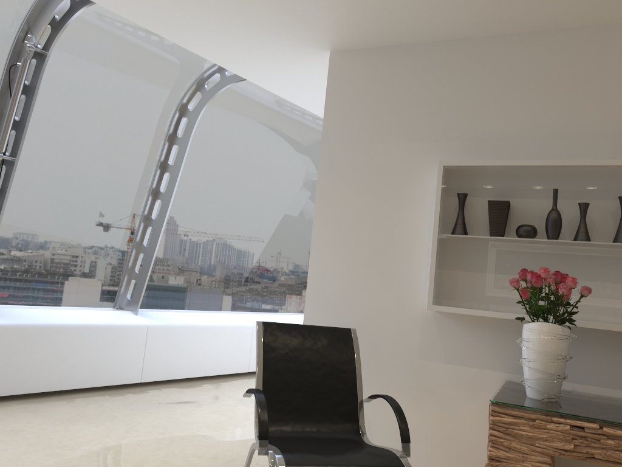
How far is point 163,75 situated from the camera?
5.17 meters

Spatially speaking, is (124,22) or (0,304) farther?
(0,304)

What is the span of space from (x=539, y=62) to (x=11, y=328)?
4.40m

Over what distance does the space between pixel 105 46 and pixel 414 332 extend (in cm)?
354

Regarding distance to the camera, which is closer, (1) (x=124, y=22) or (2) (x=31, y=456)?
(2) (x=31, y=456)

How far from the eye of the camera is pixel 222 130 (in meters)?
6.04

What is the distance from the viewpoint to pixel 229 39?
3.92m

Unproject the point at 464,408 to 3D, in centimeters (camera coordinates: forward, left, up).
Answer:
(326, -93, -106)

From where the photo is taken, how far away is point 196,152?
19.4 ft

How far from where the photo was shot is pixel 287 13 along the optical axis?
3.45m

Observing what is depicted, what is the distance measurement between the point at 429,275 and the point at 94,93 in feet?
11.2

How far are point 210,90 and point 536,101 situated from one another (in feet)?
10.4

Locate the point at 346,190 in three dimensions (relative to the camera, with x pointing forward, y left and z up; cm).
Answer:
(376, -25, 30)

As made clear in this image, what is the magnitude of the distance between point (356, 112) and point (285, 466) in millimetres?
2415

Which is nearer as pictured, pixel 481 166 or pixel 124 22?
pixel 481 166

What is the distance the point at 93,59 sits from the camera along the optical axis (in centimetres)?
470

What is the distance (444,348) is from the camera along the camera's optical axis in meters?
3.35

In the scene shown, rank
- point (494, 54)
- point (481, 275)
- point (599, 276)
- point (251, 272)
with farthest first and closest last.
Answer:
1. point (251, 272)
2. point (494, 54)
3. point (481, 275)
4. point (599, 276)

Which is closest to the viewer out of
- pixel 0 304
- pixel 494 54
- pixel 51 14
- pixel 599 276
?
pixel 599 276

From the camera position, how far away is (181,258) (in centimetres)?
618

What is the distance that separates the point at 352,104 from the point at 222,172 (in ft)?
9.09

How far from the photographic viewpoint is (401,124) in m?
3.65

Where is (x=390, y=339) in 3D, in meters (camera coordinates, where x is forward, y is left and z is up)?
(3.50, -0.51, -0.69)
